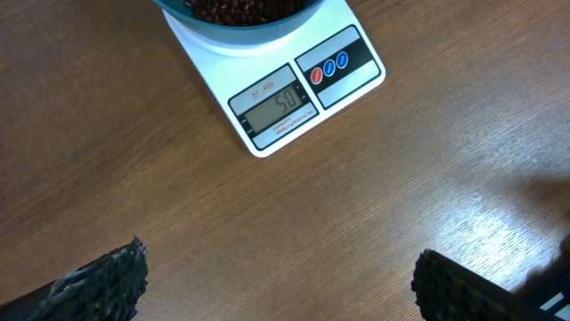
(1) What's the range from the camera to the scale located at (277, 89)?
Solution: 10.6 inches
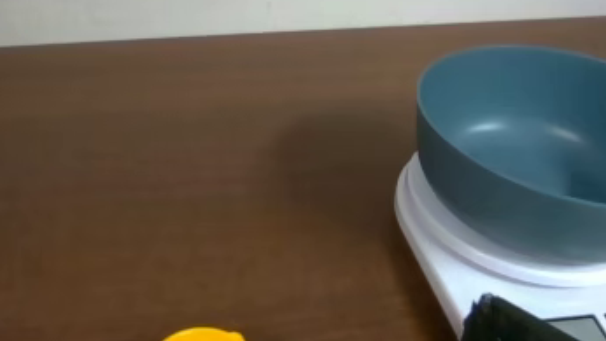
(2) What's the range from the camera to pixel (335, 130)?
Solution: 20.1 inches
